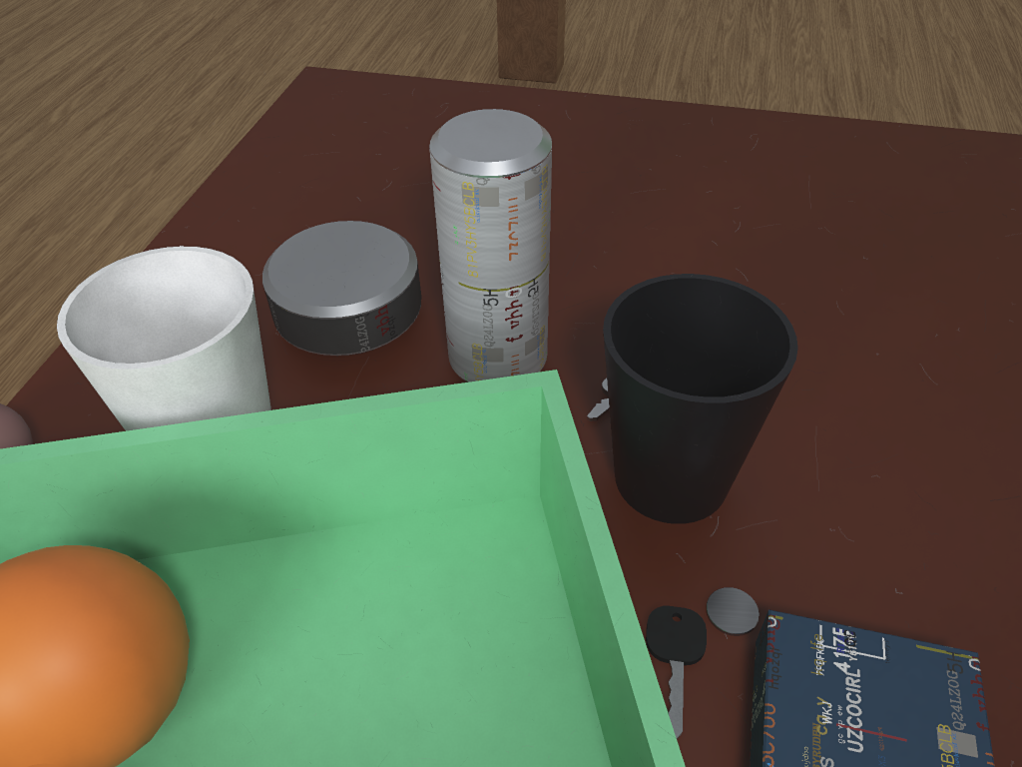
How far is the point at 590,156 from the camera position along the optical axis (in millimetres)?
605

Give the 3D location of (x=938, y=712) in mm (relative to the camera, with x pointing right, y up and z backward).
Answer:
(148, -114, -293)

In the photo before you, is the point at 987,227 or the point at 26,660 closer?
the point at 26,660

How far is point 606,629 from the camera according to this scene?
0.278 meters

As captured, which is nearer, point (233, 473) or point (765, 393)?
point (765, 393)

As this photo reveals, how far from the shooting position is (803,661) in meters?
0.306

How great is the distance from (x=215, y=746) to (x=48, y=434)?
0.199 m

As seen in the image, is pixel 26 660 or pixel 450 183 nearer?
pixel 26 660

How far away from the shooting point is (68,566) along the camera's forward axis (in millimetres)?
278

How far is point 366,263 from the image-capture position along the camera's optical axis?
0.463 m

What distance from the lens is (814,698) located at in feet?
0.974

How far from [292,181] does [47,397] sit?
226mm

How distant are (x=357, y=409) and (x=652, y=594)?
0.146 m

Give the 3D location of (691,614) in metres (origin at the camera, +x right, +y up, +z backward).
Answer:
(0.074, -0.095, -0.347)

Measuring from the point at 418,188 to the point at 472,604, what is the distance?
1.061 ft

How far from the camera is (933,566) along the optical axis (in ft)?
1.198

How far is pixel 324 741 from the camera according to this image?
0.313 m

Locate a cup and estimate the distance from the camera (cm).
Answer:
(163,325), 38.1 cm
